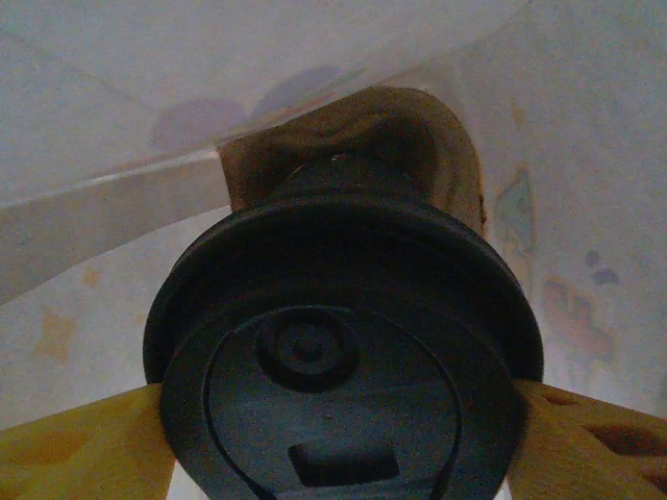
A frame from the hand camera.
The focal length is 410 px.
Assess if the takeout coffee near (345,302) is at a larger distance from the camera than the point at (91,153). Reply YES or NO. NO
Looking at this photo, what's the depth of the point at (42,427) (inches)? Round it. 3
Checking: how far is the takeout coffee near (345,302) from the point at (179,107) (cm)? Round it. 16
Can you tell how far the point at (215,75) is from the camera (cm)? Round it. 19
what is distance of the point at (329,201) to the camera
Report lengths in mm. 76
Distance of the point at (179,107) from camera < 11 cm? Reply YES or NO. NO
